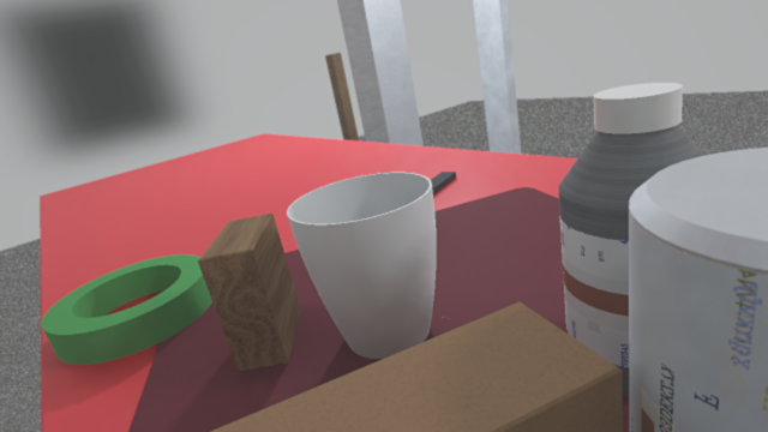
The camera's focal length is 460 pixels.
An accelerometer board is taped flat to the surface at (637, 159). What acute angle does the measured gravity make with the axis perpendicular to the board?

55 degrees

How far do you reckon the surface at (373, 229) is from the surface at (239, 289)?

0.09 m

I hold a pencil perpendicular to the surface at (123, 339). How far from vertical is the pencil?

90 degrees

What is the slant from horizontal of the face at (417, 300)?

78 degrees

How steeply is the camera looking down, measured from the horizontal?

20 degrees

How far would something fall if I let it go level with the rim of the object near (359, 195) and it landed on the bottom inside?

0.08 m

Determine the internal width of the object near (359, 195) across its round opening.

0.08 m

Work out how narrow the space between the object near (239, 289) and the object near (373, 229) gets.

0.02 m

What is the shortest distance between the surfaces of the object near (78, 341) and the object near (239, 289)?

0.05 m

